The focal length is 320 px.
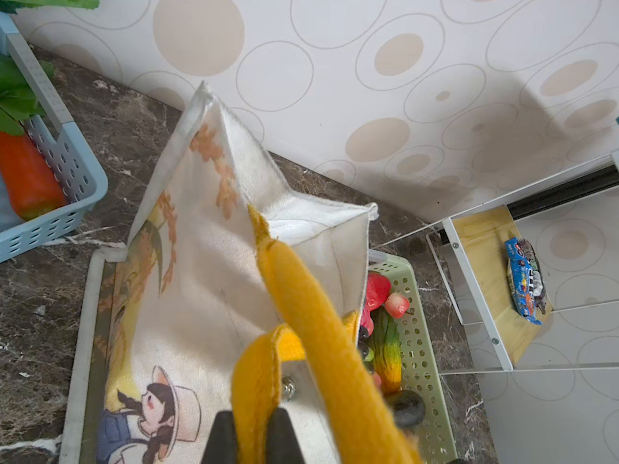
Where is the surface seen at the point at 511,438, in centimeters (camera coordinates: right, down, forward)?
(41.3, 40.9, 75.1)

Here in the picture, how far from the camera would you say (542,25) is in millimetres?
445

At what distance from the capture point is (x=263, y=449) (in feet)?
0.246

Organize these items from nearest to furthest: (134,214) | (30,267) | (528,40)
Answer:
1. (30,267)
2. (134,214)
3. (528,40)

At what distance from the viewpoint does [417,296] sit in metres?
0.530

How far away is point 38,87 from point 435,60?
0.453 meters

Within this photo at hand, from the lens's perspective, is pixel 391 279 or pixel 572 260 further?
pixel 572 260

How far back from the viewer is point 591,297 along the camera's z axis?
733 millimetres

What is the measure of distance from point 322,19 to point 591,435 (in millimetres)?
813

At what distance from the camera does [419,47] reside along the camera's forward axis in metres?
0.443

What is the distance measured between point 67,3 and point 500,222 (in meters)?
0.698

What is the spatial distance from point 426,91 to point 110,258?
47.3cm

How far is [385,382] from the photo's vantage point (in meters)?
0.482

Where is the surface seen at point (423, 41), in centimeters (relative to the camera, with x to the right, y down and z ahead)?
(13.3, -21.6, 43.7)

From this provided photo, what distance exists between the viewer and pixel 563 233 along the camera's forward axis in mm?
786

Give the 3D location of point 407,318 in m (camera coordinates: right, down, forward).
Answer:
(0.145, 0.127, 0.532)

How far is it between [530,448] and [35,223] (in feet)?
3.033

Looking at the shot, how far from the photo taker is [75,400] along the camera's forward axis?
0.777 ft

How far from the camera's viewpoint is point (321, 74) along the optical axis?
1.479ft

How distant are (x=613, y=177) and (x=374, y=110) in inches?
20.33

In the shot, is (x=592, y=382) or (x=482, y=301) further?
(x=592, y=382)

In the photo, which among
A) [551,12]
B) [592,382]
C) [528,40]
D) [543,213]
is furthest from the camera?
[543,213]

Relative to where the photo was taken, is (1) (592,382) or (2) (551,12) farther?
(1) (592,382)
